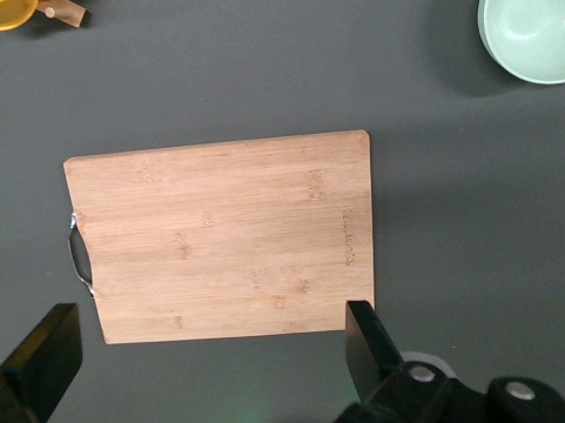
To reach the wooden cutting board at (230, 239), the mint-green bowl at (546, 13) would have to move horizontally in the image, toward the left.
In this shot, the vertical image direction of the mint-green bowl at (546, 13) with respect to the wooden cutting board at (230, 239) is up.
